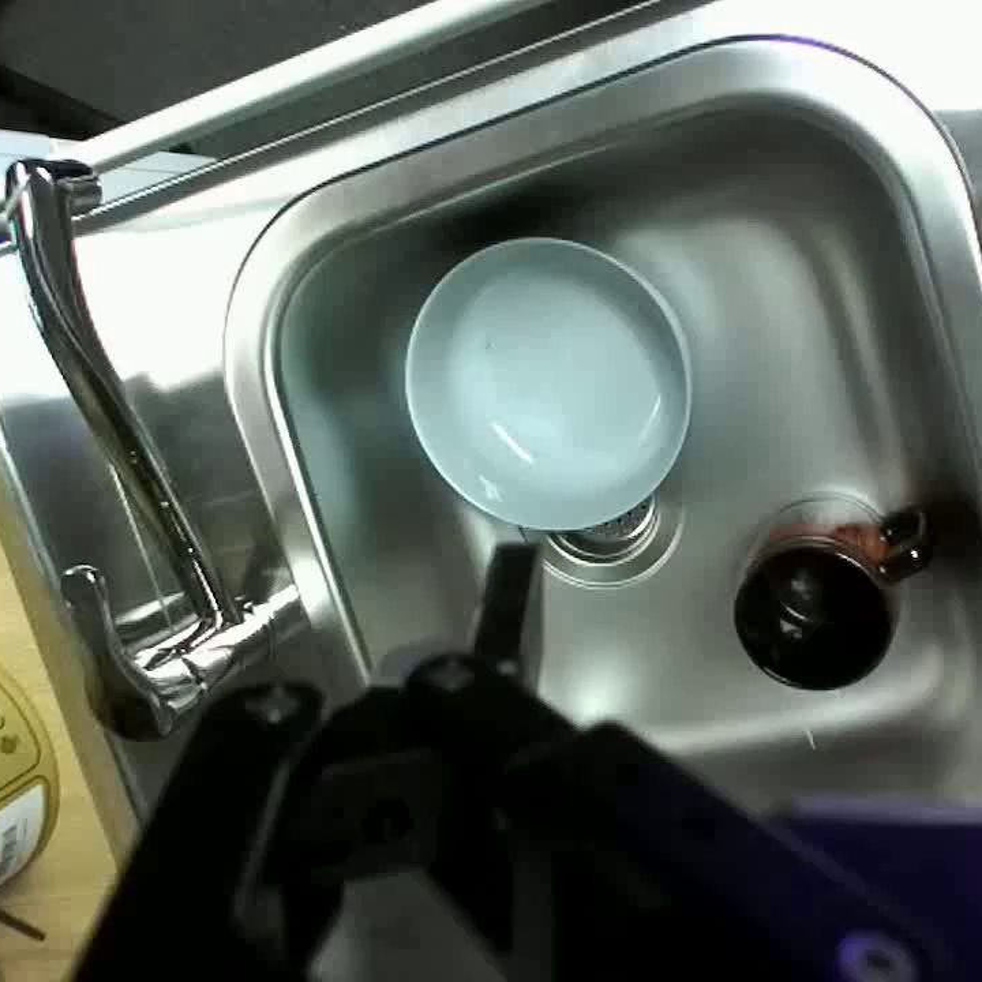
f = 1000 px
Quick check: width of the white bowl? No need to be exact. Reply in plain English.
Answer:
Just about 7 inches.
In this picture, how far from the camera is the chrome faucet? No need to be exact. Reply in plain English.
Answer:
Depth: 18 inches.
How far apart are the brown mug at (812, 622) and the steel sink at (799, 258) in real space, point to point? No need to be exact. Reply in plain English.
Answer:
It comes to 9 inches.
